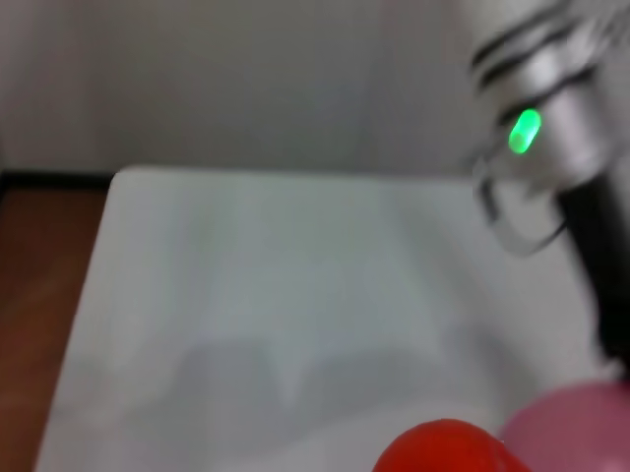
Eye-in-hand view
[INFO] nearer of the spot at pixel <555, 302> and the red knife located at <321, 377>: no red knife in view
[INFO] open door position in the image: no open door in view
[INFO] front-most of the spot at pixel <304, 221>, the spot at pixel <592, 235>: the spot at pixel <592, 235>
[INFO] camera proximity the spot at pixel <316, 248> vs the table located at <90, 324>: the table located at <90, 324>
[INFO] viewer distance to the spot at pixel <433, 322>: 628mm
